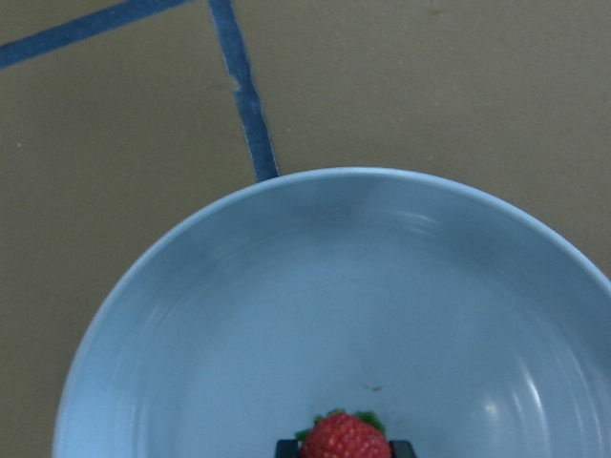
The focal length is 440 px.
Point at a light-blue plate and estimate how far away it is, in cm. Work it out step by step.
Position in the image: (399, 295)
Opposite edges: (332, 169), (332, 407)
Apparent size = 407 - 169 = 238 px
True size ≈ 8.6 cm
Distance = focal length × true size / apparent size = 440 × 8.6 / 238 = 15.9 cm
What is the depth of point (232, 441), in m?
0.16
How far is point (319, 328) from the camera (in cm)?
16.3
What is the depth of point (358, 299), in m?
0.16
